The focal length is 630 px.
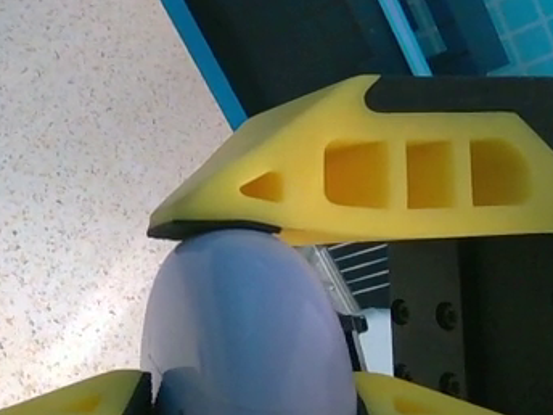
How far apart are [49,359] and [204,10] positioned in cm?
46.7

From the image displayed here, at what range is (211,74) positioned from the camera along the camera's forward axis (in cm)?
73.0

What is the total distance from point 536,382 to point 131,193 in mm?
442

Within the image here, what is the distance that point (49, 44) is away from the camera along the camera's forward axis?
0.502 metres

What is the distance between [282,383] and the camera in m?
0.072

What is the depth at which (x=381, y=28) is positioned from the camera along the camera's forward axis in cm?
68.3

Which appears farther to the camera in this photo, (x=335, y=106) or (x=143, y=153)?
(x=143, y=153)

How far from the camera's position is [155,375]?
9.0 cm

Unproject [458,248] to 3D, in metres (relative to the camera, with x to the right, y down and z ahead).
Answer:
(0.041, 0.009, 0.146)

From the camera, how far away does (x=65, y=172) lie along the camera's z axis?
475 millimetres

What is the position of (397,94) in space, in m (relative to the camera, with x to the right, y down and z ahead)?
(0.019, -0.018, 0.099)

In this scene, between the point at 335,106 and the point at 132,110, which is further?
the point at 132,110

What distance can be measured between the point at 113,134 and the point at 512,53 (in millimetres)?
416

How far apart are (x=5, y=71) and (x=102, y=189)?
118 mm

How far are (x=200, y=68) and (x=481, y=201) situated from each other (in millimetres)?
636

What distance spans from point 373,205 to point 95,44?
510 millimetres

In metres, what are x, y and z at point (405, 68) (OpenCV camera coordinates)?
(0.142, -0.154, 0.695)

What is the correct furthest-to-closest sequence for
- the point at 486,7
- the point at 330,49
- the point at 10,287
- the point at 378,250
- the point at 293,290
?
the point at 378,250, the point at 330,49, the point at 486,7, the point at 10,287, the point at 293,290

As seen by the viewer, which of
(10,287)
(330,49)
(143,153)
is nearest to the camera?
(10,287)

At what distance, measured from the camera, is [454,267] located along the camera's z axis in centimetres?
14.7

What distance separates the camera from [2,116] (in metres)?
0.438

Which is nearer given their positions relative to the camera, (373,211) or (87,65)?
(373,211)

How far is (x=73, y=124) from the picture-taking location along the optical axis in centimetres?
49.9
